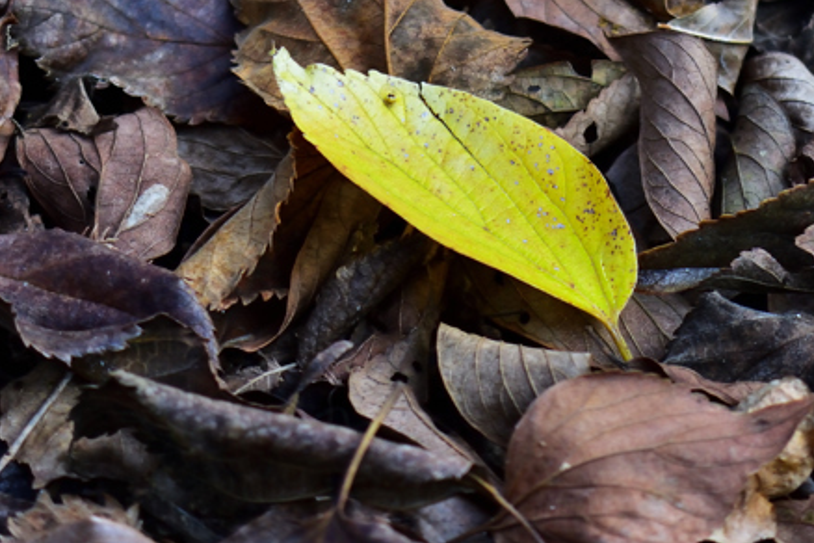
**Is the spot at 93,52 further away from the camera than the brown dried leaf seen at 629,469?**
yes

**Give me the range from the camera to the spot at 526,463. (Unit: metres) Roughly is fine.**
0.25 metres

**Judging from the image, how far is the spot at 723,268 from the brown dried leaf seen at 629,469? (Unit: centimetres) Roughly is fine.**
6 centimetres

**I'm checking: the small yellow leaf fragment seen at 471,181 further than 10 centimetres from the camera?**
yes

